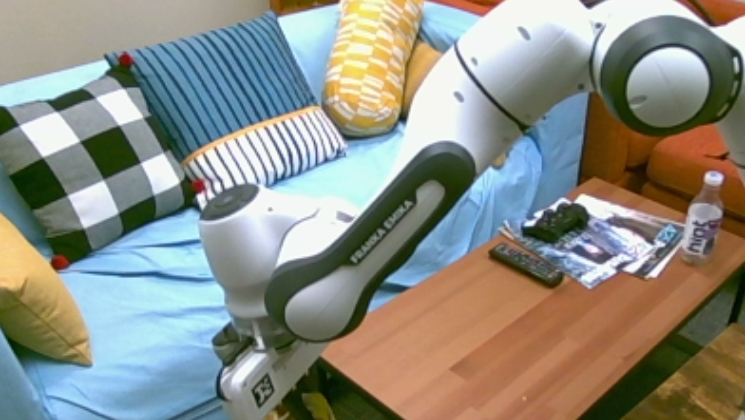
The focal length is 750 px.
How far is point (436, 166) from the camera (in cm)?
69.4
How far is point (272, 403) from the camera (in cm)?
88.5
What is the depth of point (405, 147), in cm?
71.5
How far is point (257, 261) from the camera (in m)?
0.799
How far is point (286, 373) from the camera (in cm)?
89.9
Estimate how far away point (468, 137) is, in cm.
70.6
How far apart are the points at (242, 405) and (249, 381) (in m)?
0.029
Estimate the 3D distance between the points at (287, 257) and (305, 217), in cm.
6.1
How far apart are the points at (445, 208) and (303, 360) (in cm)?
32.5
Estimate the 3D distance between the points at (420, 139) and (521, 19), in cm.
14.2
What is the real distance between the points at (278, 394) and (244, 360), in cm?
6.8
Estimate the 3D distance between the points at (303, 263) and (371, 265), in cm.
6.7
